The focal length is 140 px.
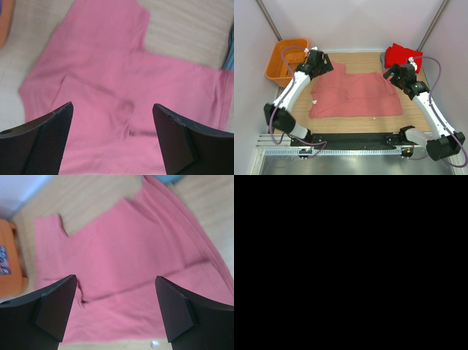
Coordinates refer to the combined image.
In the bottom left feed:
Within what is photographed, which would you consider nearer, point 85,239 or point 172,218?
point 172,218

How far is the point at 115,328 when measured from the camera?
0.409 meters

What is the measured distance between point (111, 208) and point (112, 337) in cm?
37.0

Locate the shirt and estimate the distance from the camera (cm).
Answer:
(124, 258), 38.3 cm

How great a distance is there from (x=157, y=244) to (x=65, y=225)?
0.325m

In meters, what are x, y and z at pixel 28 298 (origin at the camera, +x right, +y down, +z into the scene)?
(-0.053, 0.021, 0.084)

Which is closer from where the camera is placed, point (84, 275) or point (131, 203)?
point (131, 203)

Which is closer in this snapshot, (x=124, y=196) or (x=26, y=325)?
(x=26, y=325)

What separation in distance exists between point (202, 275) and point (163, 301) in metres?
0.218

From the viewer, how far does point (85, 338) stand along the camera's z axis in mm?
470

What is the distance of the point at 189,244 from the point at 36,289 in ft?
1.949

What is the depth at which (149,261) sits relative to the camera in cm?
35.0

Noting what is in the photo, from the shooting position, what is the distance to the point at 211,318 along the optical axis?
0.062m

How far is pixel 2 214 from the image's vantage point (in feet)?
2.204

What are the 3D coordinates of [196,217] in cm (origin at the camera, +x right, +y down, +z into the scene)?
(16.6, -9.5, 29.8)

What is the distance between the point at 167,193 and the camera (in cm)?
31.8

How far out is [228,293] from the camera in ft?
0.904

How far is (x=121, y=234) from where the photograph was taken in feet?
1.264
